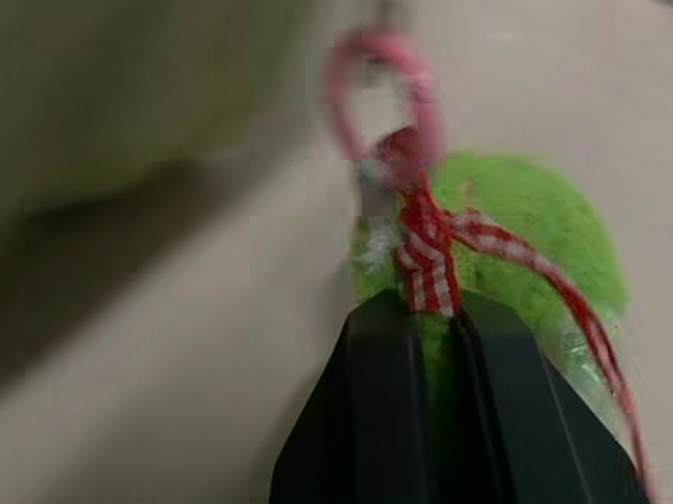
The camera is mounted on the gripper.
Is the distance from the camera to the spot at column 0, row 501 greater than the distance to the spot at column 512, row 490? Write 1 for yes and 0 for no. 1
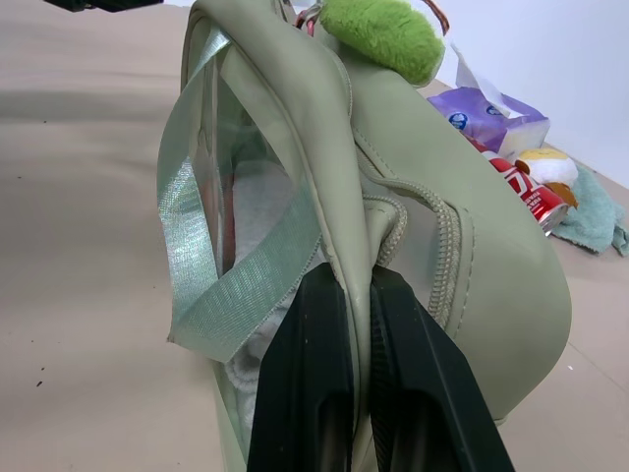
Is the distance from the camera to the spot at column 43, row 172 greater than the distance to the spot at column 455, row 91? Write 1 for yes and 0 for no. 0
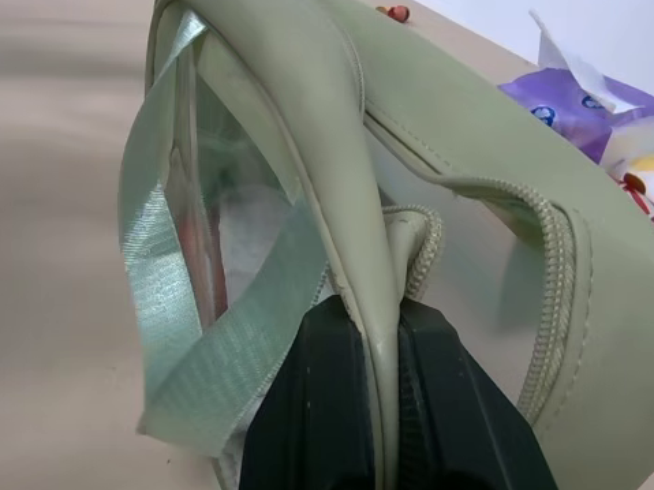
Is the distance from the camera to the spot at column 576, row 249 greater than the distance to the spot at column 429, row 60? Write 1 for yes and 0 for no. 0
